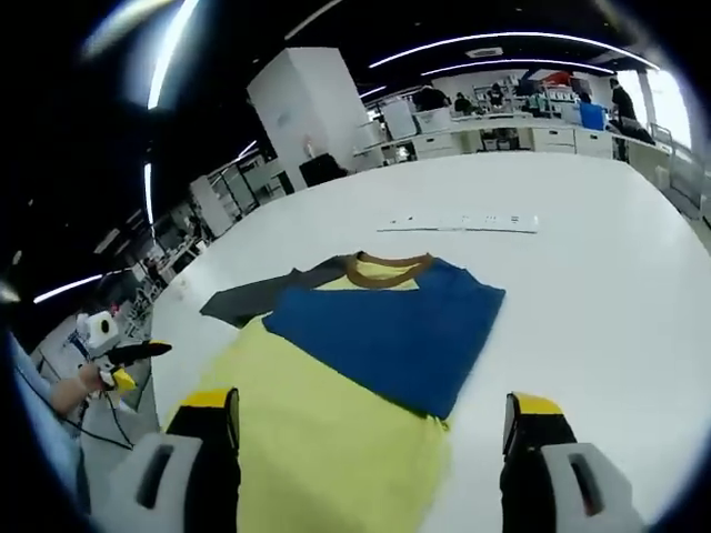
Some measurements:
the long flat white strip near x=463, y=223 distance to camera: 1.2 ft
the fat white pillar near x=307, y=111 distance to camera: 6.8 ft
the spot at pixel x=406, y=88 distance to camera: 13.7 ft
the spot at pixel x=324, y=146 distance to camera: 7.5 ft
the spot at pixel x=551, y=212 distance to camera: 1.0 ft
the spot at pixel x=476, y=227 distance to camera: 1.1 ft
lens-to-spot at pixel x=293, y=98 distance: 6.5 ft
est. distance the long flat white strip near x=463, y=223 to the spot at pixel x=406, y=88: 20.0 ft
